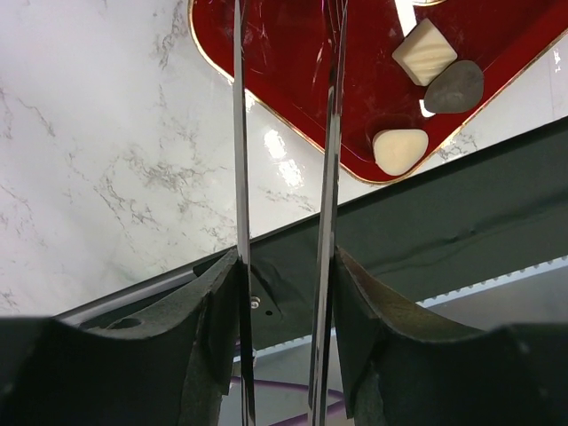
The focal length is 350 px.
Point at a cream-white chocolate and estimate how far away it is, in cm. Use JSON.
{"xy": [397, 148], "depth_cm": 22.0}
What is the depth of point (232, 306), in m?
0.12
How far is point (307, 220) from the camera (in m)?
0.28
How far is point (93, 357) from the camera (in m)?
0.04
